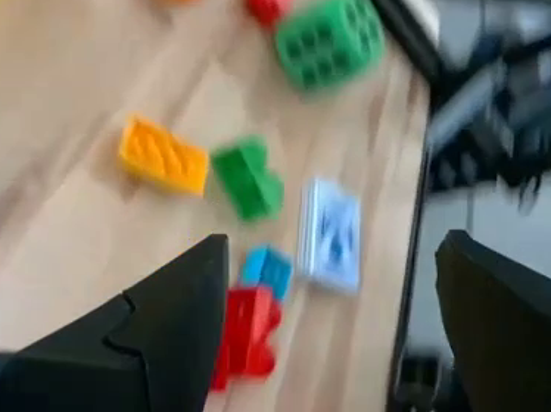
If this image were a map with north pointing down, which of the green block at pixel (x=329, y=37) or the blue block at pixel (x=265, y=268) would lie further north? The blue block
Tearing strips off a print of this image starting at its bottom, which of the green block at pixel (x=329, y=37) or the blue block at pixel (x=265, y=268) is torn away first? The blue block
